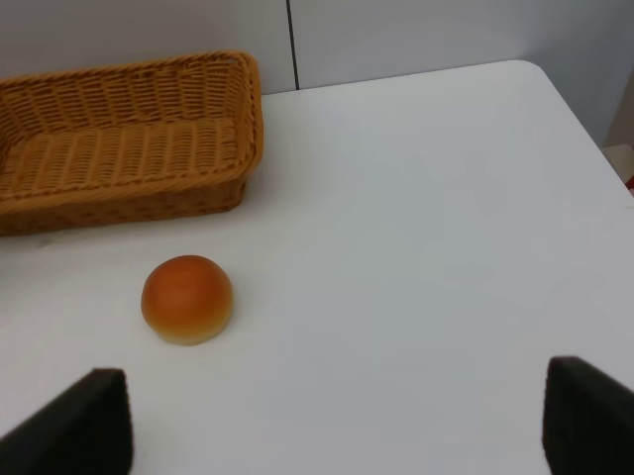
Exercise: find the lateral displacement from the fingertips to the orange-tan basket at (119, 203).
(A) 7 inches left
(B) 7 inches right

A

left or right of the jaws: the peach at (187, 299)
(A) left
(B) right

A

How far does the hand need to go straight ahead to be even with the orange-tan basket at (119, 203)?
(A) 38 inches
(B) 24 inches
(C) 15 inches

C

